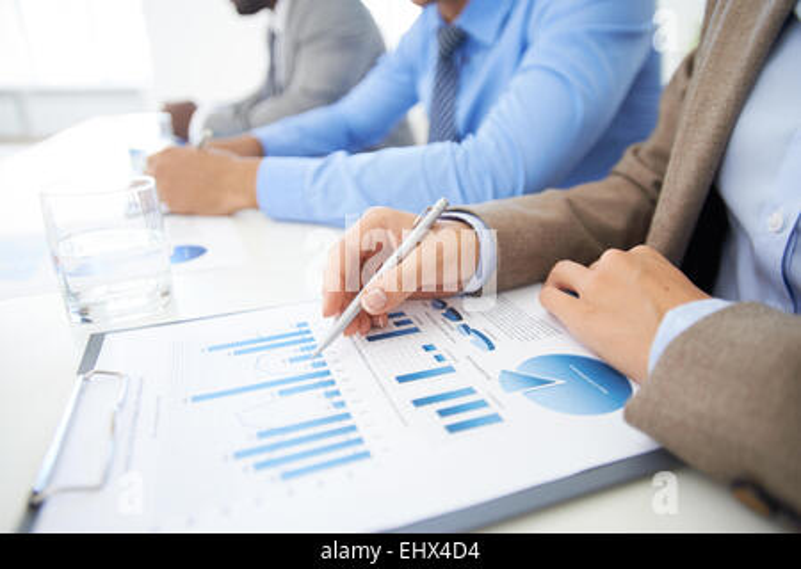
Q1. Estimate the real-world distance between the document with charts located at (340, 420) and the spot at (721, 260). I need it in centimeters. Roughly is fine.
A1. 33

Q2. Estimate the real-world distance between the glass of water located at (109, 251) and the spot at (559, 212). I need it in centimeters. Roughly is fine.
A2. 30

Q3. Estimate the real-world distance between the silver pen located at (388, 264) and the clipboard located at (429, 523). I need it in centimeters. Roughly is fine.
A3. 16

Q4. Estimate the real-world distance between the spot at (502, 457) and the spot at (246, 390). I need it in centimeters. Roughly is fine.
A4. 12

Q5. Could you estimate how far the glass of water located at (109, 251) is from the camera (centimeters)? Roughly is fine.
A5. 43

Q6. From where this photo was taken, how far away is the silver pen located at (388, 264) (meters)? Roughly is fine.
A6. 0.36

